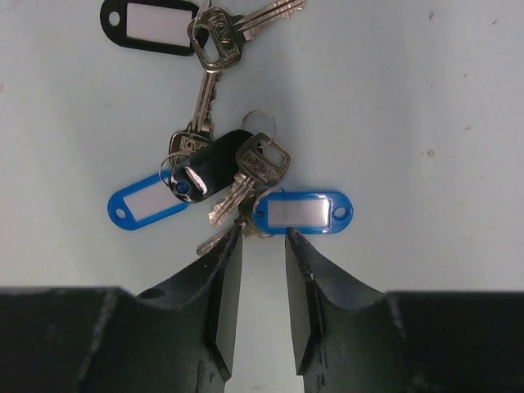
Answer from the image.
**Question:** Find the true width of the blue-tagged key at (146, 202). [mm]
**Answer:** About 23 millimeters

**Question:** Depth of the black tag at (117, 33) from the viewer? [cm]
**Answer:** About 14.7 centimeters

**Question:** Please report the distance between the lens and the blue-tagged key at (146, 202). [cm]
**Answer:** About 16.8 centimeters

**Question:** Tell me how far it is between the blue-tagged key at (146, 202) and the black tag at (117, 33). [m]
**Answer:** About 0.082 meters

